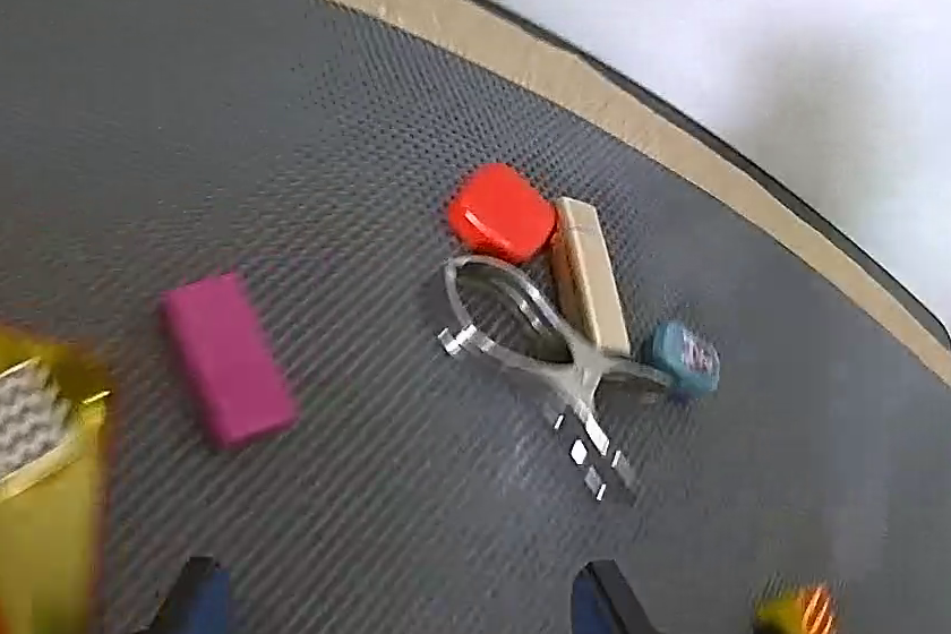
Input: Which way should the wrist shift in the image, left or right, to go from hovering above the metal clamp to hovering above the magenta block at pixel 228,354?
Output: left
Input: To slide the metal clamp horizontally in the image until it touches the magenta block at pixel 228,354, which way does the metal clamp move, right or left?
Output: left
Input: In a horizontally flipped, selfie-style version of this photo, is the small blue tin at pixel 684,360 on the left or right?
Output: left
